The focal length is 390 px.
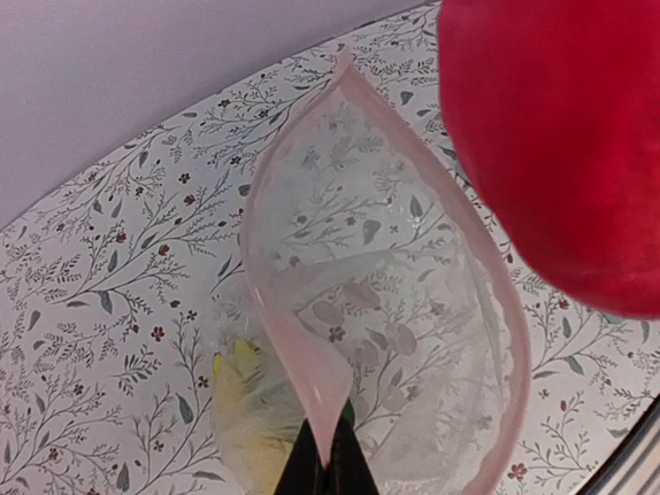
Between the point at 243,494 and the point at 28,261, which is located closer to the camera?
the point at 243,494

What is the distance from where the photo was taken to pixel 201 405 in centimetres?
36.1

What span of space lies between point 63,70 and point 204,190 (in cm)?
26.8

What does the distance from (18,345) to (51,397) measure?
0.103m

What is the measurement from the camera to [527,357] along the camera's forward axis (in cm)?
34.7

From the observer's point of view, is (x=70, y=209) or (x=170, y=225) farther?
(x=70, y=209)

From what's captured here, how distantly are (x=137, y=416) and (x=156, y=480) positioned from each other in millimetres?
73

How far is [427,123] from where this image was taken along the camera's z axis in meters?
0.499

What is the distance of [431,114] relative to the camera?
506 mm

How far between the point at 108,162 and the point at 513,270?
22.83 inches

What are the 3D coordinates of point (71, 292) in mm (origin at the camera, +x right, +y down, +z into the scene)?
(-336, 61, 435)

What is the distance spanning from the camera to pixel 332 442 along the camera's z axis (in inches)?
3.23

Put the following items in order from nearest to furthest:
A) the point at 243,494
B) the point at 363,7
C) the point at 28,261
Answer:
1. the point at 243,494
2. the point at 28,261
3. the point at 363,7

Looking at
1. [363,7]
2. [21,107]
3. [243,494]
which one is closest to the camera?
[243,494]

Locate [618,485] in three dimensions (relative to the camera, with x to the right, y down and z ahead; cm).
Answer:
(29.0, 24.3, 27.2)

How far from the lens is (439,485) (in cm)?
29.5

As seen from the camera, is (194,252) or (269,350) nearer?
(269,350)

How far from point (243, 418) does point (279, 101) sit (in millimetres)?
428

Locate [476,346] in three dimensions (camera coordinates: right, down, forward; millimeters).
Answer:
(136, 92, 340)

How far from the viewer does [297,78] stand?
567 millimetres

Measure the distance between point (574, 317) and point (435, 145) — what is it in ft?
0.886

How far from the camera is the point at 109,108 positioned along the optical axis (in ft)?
1.629

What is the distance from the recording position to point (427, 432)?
1.037 feet
